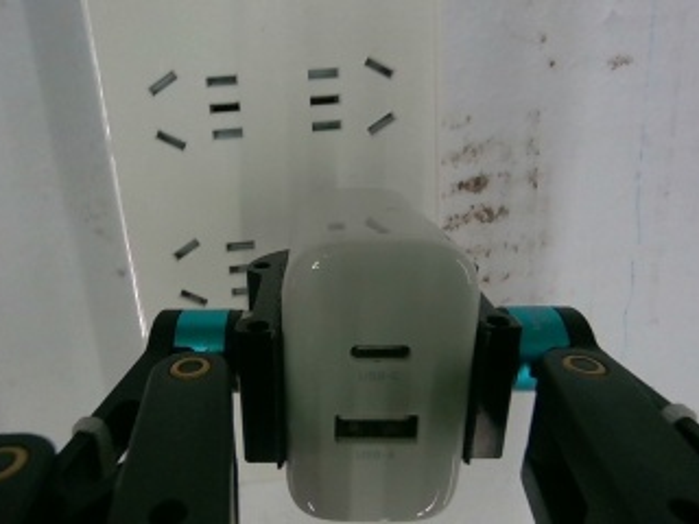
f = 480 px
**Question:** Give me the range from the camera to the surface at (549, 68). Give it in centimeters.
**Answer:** about 15.7 cm

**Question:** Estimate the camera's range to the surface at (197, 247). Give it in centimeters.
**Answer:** about 12.4 cm

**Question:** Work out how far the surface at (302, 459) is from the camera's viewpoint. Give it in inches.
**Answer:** about 3.2 in

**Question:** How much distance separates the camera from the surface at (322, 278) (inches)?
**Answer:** about 2.8 in

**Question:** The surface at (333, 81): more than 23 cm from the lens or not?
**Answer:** no

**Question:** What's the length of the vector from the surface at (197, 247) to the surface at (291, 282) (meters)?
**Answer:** about 0.060 m

